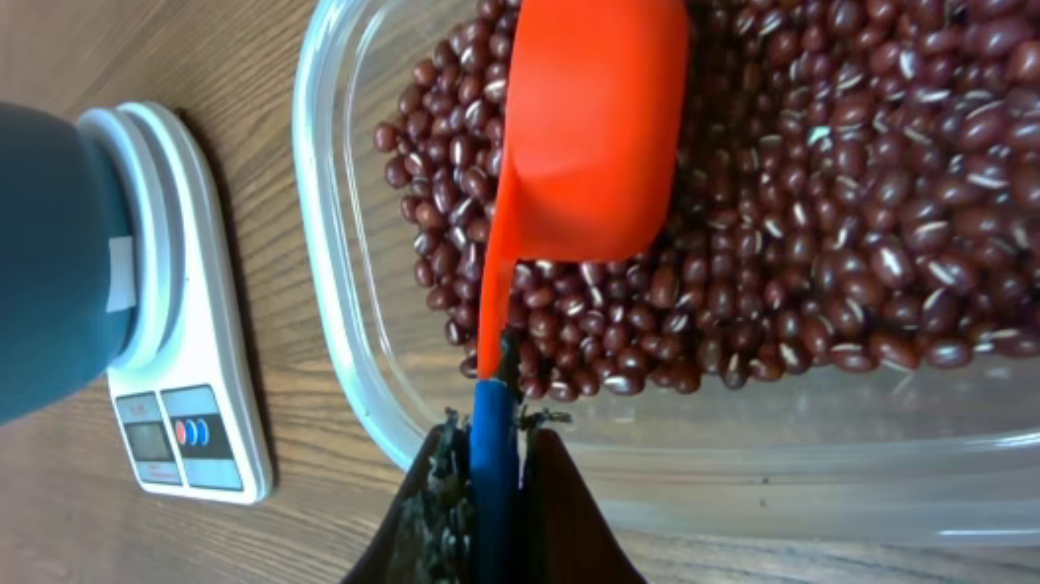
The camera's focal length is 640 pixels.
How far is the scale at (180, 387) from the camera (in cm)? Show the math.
True size ≈ 21.5 cm
Opposite edges: (125, 103), (204, 497)
Apparent size = √((204 - 125)² + (497 - 103)²) = 402 px
Distance from the camera = focal length × true size / apparent size = 640 × 21.5 / 402 = 34.2 cm
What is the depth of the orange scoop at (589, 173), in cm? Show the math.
True size ≈ 3.1 cm
Opposite edges: (504, 162), (670, 184)
Apparent size = √((670 - 504)² + (184 - 162)²) = 167 px
Distance from the camera = focal length × true size / apparent size = 640 × 3.1 / 167 = 11.9 cm
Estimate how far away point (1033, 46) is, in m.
0.096
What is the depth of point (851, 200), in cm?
12.0
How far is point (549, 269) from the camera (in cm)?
15.0
